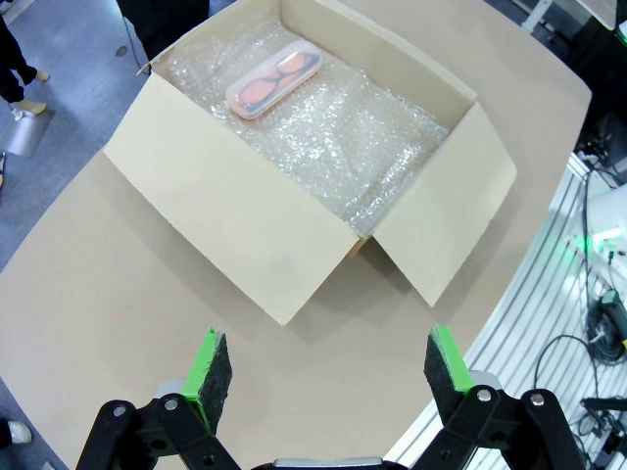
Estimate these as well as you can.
If I'm looking through this camera, how far away is the cardboard box @ (224, 214) in inches? -> 15.1 inches
Looking at this photo, is pixel (296, 57) or pixel (203, 381) farther from where the picture was taken? -> Pixel (296, 57)
Could you figure out which of the pale pink case @ (273, 81) and pixel (188, 231) is farther away? -> The pale pink case @ (273, 81)
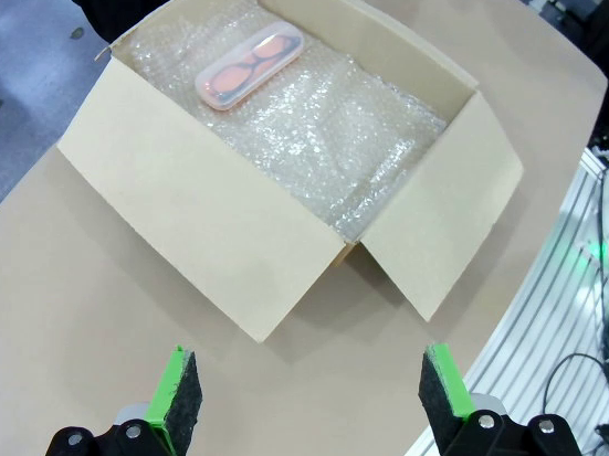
If I'm looking through this camera, how far away is the pink case @ (250, 66) in inches? -> 19.3 inches
Looking at this photo, is pixel (324, 103) or pixel (41, 276) farther from where the picture was taken? -> Pixel (324, 103)
Could you figure out which of pixel (549, 279) and pixel (419, 324) is farther away? -> Pixel (549, 279)
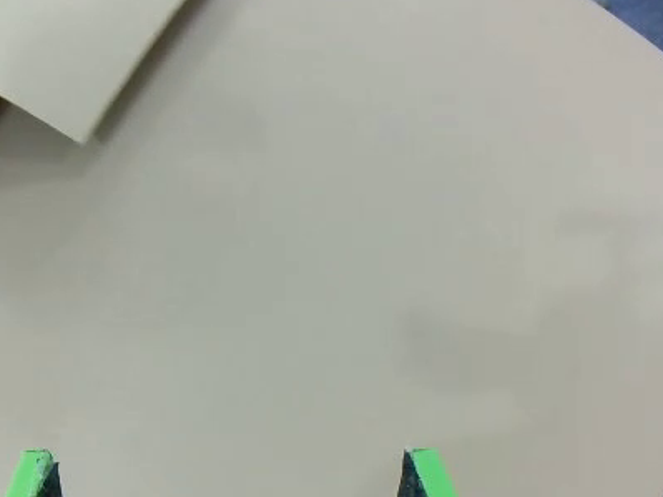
If I'm looking through this camera, how far away is pixel (205, 250) in inches? -> 16.0 inches
